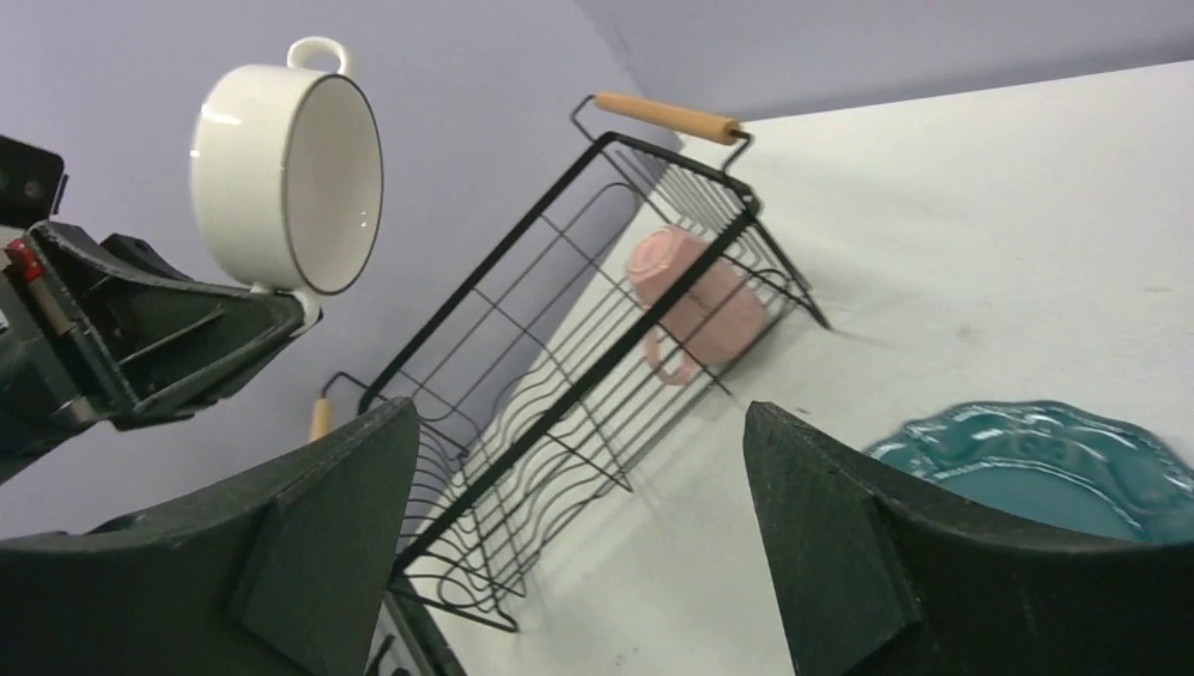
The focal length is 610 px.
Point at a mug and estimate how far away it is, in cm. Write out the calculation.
Location: (287, 141)
Edge pixels: (247, 64), (331, 295)
Size in the image = √((331 − 247)² + (295 − 64)²) = 246 px
Physical size ≈ 10.6 cm
Depth = focal length × physical size / size in the image = 610 × 10.6 / 246 = 26.3 cm
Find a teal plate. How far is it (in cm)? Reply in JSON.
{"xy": [1059, 465], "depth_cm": 33.8}
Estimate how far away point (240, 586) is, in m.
0.072
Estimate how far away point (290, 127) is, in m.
0.251
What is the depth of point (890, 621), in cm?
7.8
